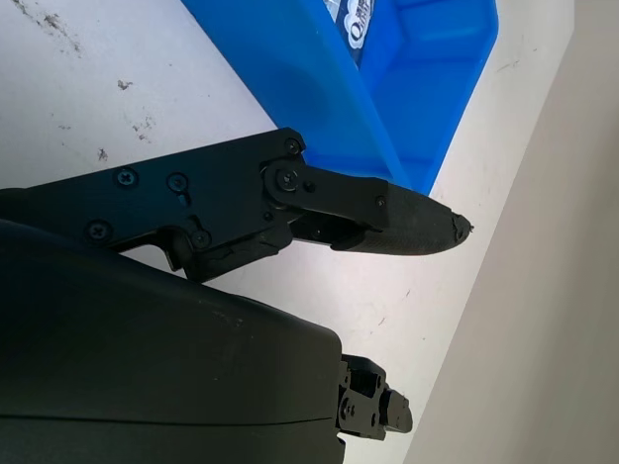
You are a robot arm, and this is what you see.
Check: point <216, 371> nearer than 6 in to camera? Yes.
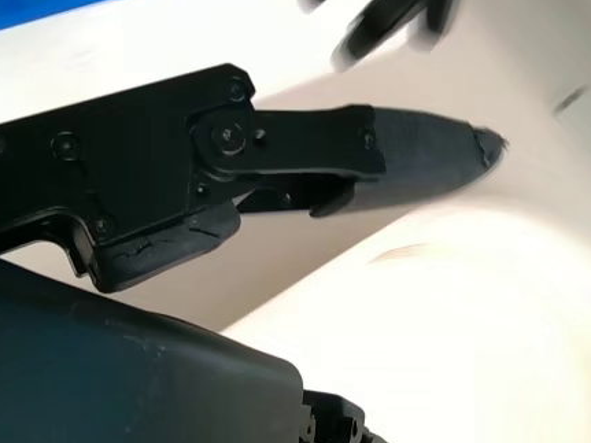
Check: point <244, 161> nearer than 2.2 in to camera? No.
